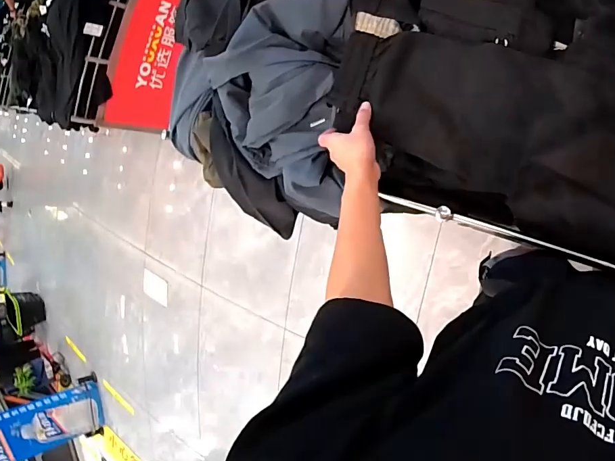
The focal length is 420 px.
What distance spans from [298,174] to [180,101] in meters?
0.406

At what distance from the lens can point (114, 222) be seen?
2.683 metres

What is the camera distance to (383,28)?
0.634m

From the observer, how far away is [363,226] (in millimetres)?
485

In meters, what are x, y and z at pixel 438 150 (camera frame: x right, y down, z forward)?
(0.193, -0.121, 0.595)

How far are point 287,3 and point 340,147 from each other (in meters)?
0.261

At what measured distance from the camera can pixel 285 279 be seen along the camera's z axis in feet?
5.948

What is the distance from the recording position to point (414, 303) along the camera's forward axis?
1490 mm

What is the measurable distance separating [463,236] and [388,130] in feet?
2.712

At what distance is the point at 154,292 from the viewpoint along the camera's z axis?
7.661 ft

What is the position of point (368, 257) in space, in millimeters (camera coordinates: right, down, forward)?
(69, 31, 470)

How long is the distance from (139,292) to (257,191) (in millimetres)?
1978

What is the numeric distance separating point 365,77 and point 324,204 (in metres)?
0.213

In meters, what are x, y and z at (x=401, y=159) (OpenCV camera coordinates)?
(0.163, -0.127, 0.714)

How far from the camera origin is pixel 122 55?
1423 millimetres

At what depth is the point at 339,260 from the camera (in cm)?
47.4

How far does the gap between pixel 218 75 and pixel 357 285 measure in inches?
18.12

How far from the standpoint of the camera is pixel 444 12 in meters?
0.565
